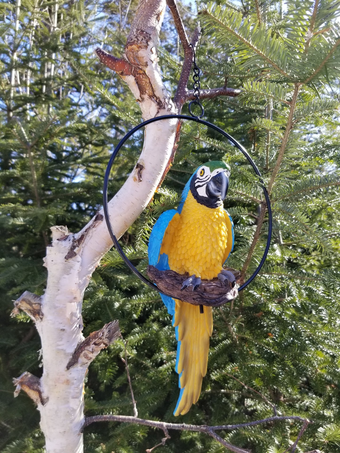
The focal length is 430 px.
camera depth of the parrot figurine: 64.8 centimetres
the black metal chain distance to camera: 64.6 centimetres
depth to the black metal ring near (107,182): 58.4 centimetres
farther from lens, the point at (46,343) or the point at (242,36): The point at (46,343)
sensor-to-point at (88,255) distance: 65.5 centimetres
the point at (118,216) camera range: 65.0 centimetres
